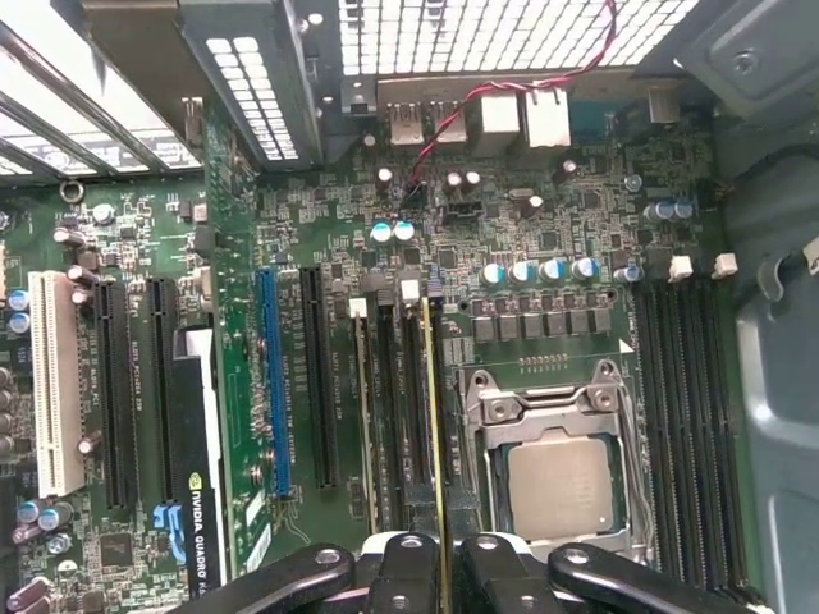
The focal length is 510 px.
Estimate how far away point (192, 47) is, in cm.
12.1
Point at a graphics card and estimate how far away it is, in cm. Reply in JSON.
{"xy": [192, 435], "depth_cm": 14.0}
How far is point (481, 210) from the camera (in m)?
0.212
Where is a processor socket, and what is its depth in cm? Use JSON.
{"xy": [556, 479], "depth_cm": 21.1}
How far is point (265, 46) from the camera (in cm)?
12.6
